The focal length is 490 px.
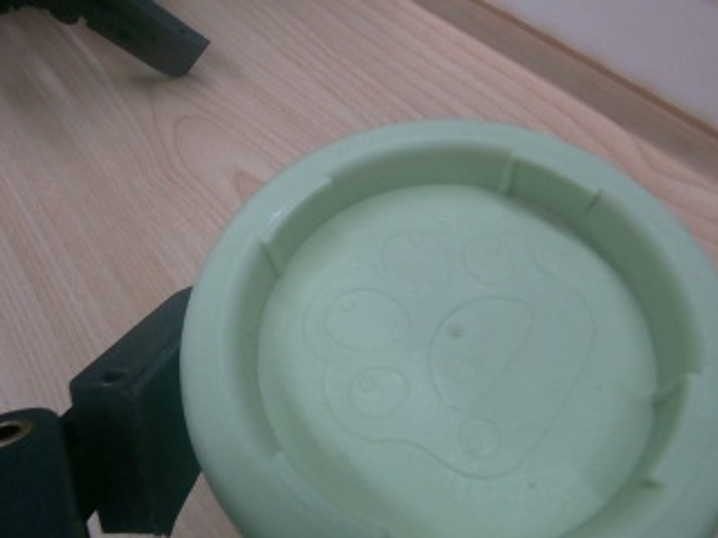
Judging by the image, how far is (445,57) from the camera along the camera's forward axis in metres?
0.220

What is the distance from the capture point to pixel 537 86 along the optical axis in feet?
0.675

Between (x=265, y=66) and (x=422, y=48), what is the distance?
0.237ft

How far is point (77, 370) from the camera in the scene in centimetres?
15.1

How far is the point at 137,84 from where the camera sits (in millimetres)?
221

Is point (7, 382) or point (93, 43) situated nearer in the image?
point (7, 382)

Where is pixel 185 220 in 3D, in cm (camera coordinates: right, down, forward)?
(-6.1, -1.7, 17.9)

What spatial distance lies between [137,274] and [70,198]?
0.157 ft

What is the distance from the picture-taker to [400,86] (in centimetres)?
21.1

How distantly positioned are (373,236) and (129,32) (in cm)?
17.3

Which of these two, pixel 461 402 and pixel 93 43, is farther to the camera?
pixel 93 43

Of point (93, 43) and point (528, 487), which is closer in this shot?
point (528, 487)

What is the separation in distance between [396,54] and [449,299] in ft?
0.595

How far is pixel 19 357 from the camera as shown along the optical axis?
155 mm

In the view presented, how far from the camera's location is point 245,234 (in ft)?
0.247

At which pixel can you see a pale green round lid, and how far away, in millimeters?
(463, 337), 71 millimeters

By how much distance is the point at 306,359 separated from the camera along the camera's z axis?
71 millimetres

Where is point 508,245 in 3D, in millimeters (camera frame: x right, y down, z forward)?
(24, -4, 77)
